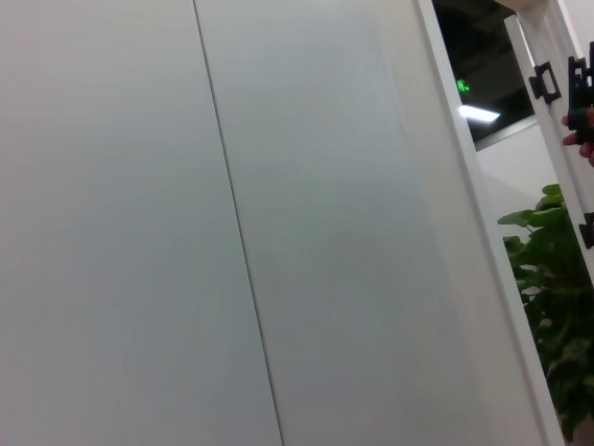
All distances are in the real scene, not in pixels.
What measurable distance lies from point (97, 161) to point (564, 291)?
9.455 ft

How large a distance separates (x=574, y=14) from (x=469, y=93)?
10.802 ft

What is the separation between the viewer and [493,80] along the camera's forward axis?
5.366 meters

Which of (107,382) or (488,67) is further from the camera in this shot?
(488,67)

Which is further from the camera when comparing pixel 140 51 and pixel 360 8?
pixel 360 8

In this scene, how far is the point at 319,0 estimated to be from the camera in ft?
3.514

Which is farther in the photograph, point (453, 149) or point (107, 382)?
point (453, 149)

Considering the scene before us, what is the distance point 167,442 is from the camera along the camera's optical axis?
0.627 metres

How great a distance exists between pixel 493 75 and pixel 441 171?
14.894ft

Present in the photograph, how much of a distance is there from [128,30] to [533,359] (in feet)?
3.120

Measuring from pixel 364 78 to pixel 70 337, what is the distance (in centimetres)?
70.1

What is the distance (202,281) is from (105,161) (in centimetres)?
16.8

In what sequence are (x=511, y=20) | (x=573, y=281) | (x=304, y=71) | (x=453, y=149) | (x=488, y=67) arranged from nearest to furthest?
(x=304, y=71) → (x=453, y=149) → (x=511, y=20) → (x=573, y=281) → (x=488, y=67)

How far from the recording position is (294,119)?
924mm

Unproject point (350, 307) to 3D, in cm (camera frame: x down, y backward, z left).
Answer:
(11.9, -88.7, -7.5)

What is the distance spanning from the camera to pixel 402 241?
3.378ft

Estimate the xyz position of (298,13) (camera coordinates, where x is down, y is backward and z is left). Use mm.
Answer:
(-334, -1013, -2)

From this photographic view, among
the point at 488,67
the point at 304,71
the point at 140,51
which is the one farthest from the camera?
the point at 488,67

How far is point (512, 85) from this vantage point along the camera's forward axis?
527.9 cm

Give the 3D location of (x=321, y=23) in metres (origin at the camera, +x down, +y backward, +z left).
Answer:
(-0.330, -1.052, -0.040)

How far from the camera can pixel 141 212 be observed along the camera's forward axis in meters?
0.685

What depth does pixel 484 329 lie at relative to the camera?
1.137m

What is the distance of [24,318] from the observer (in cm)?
56.6
